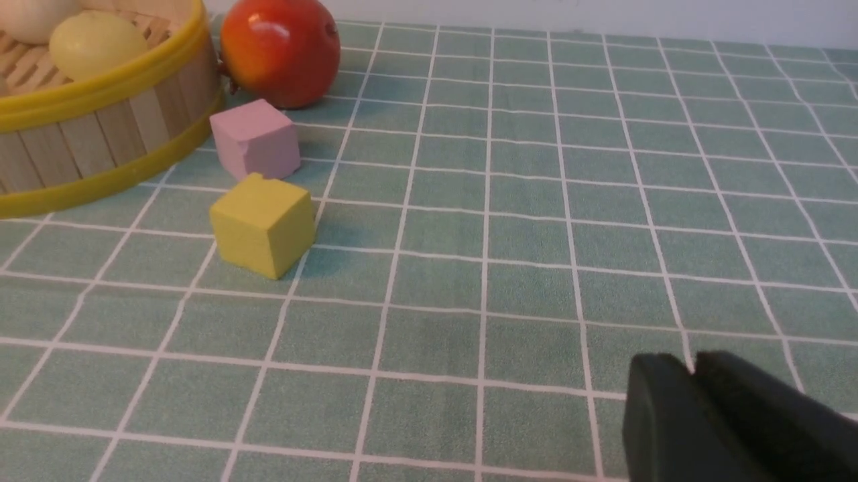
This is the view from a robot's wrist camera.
To spot the yellow foam-like cube at (263, 226) near the end of an edge-to-edge sweep of the photo, should the sweep begin at the left or right edge?
A: left
B: right
Answer: B
Dragging the pink cube at (255, 131) to the left in the image: toward the centre or away from the centre?
A: away from the centre
B: toward the centre
Answer: A
With pixel x increasing to the right, is the image centre's x minus the yellow foam-like cube at (263, 226)'s x-coordinate negative or positive?
A: negative
B: positive
Answer: B
